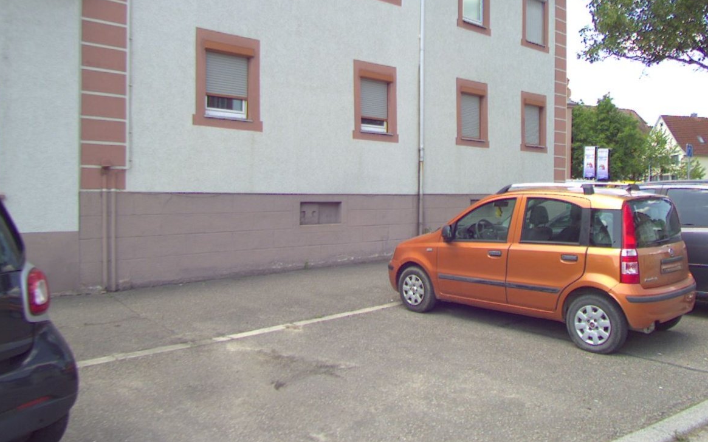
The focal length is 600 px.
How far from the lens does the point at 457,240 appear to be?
693 centimetres

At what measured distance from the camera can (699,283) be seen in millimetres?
5987

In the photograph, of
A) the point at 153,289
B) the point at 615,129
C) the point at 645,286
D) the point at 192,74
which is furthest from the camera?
the point at 615,129

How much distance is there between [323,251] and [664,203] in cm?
603

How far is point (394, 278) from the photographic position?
778cm

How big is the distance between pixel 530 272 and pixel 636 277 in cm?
102

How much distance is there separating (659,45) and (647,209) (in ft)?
17.9

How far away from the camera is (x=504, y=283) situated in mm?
6429

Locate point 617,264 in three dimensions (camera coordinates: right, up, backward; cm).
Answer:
(243, -38, -561)

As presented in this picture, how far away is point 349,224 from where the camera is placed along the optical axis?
11295 mm

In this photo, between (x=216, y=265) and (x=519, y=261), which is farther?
(x=216, y=265)

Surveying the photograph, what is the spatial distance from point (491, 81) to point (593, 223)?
8.00 metres

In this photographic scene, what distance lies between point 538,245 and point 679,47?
542cm

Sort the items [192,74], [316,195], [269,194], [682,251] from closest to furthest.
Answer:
[682,251]
[192,74]
[269,194]
[316,195]

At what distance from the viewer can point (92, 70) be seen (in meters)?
8.10

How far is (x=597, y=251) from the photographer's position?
18.8ft

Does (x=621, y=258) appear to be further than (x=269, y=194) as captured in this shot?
No

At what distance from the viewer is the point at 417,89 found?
12.4 metres

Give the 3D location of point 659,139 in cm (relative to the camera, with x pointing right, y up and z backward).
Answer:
(4017, 1037, -7922)

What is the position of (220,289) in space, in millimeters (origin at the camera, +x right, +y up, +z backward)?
(-1884, -922, -8517)

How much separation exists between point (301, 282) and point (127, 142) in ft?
10.4

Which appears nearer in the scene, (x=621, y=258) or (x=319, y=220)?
(x=621, y=258)

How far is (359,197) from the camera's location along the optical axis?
1149 cm
